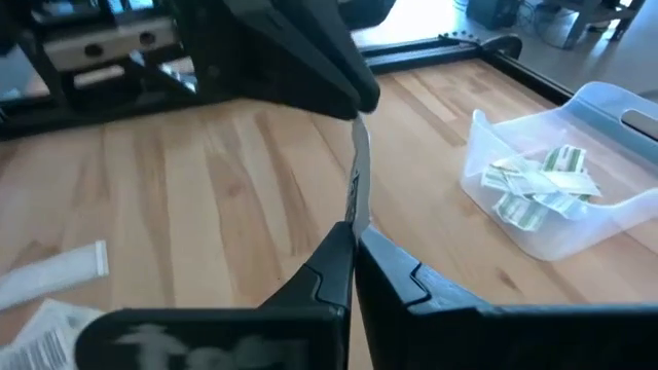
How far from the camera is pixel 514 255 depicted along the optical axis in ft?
0.971

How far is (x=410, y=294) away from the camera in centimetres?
6.3

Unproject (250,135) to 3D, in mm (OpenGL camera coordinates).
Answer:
(-96, 59, -421)

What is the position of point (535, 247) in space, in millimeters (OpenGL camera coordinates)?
(184, -58, -294)

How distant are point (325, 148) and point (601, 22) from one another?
364.1cm

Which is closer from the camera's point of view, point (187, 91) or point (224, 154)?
point (224, 154)

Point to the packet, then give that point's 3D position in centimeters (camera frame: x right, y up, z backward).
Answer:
[356, 218], at (0.9, -1.1, -10.3)

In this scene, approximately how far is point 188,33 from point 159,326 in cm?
12.7

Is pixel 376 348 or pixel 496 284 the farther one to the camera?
pixel 496 284

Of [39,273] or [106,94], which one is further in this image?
[39,273]

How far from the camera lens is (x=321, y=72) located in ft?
0.390

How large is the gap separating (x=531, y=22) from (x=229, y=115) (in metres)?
3.828

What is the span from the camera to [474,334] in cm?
4.0

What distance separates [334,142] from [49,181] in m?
0.314

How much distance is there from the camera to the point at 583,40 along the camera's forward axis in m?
2.961

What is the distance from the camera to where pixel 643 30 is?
10.204ft

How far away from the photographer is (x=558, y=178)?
348mm

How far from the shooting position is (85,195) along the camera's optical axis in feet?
1.114
